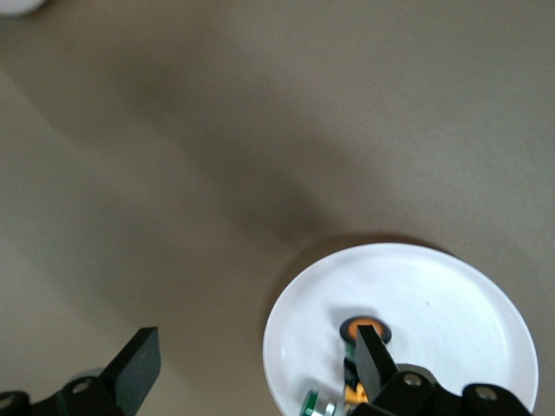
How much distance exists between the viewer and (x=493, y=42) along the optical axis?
204 mm

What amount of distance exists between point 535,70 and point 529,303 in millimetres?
151

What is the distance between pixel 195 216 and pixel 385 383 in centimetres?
19.6

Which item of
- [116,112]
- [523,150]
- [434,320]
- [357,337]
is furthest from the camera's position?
[116,112]

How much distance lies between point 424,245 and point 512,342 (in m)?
0.086

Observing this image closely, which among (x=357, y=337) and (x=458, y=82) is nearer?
(x=357, y=337)

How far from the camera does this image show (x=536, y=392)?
21.9 centimetres

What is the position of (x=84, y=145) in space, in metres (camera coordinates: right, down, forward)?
(-0.164, -0.054, 0.280)

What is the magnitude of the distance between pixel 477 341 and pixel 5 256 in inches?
16.22

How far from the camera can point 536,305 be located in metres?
0.225

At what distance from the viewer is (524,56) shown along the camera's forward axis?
0.663ft

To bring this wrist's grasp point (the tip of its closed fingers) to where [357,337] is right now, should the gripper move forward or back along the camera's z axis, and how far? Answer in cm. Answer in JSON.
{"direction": "back", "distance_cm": 2.3}

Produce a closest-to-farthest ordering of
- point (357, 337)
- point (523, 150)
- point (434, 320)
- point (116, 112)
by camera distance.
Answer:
point (357, 337)
point (523, 150)
point (434, 320)
point (116, 112)

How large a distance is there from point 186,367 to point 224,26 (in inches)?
11.06

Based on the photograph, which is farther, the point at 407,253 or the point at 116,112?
the point at 116,112

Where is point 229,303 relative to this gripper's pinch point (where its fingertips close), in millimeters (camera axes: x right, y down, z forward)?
(-30, 18, 112)

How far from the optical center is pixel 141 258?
287mm

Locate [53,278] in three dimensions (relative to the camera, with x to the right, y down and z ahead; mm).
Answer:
(-212, 65, 311)

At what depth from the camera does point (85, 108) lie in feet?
0.900

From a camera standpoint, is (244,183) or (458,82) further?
(244,183)

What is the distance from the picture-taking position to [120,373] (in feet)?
0.374

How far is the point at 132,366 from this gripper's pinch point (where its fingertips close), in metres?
0.060

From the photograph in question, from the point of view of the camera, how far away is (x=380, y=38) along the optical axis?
0.715 ft

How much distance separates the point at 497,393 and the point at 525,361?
0.564 ft

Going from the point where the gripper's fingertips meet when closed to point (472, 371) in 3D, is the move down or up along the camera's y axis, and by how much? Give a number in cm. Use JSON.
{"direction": "down", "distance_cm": 5.4}

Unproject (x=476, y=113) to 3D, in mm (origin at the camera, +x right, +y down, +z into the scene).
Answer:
(126, -61, 213)

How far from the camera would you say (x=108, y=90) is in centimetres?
26.7
